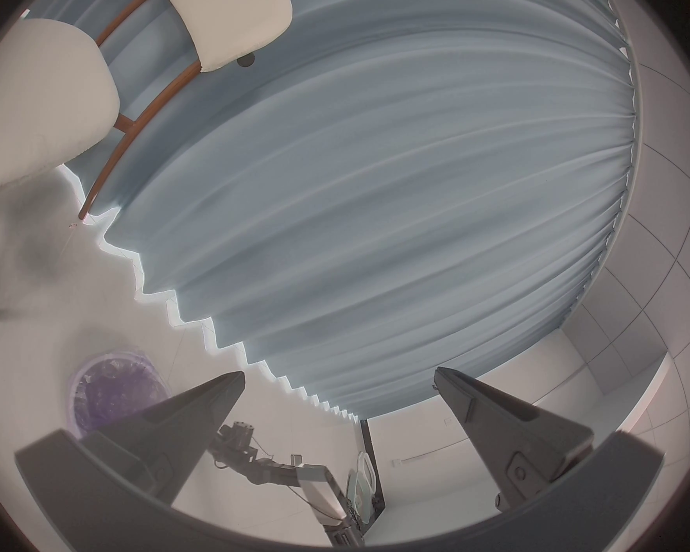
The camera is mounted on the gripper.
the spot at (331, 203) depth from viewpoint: 21.0 inches
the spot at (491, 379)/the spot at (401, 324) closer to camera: the spot at (401, 324)
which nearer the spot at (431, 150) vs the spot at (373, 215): the spot at (431, 150)
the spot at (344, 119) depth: 15.7 inches
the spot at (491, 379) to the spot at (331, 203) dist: 104.4 inches
